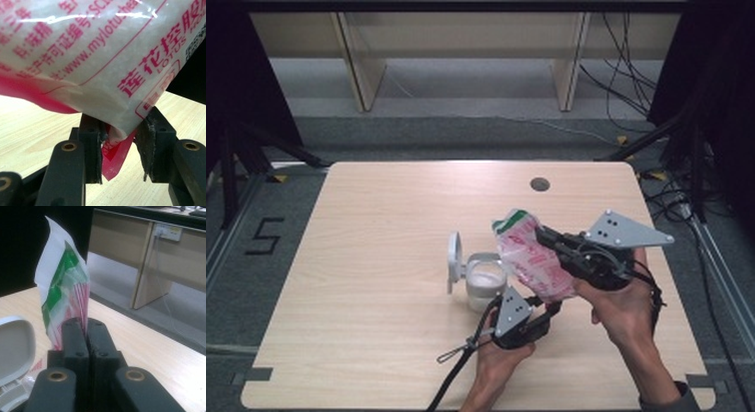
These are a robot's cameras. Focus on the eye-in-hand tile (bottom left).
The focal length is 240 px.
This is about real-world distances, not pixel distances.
**Measure the spot at (101, 385) to the spot at (104, 244), straight line.**
2058 mm

**Measure the spot at (116, 385) to the spot at (123, 309), straight line.**
2047 mm

**The spot at (116, 385) or the spot at (40, 323), farther from camera?**
the spot at (40, 323)

**What is the depth value of the spot at (90, 365)?**
83 mm

**Guess how far the spot at (153, 322) is from the lens.**
1996 mm

**If I drew a straight line from the spot at (40, 323) to the spot at (153, 322), how long would it be?**
1560 mm

